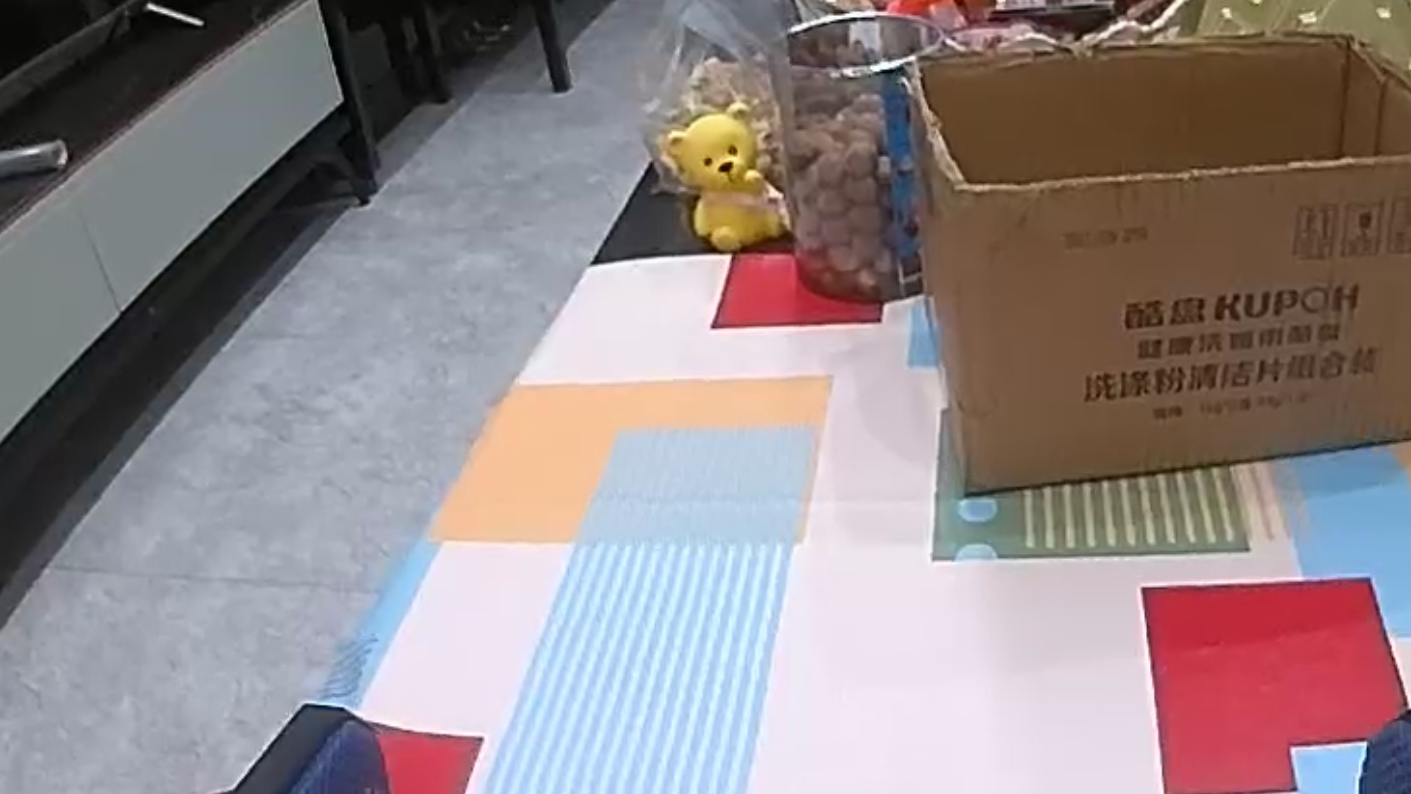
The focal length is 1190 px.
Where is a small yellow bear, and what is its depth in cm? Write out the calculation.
Pixel: (711, 149)
Endpoints: (699, 118), (745, 247)
Apparent span = √((745 - 699)² + (247 - 118)²) = 137 px
True span ≈ 8.5 cm
Distance from the camera = focal length · true span / apparent span = 1190 · 8.5 / 137 = 73.8 cm
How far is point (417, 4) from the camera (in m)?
2.182
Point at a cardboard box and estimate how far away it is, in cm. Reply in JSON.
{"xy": [1193, 255], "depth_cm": 45.4}
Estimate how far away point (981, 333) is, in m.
0.470
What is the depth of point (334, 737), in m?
0.097
